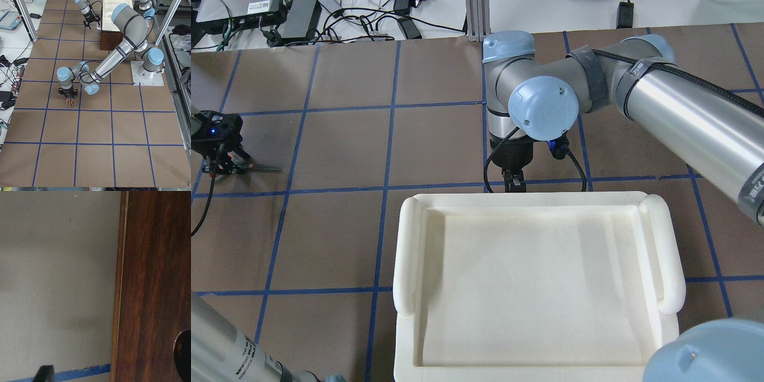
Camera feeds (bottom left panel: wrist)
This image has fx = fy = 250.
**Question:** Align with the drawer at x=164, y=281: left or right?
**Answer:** right

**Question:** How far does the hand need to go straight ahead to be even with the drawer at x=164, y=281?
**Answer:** roughly 3.8 cm

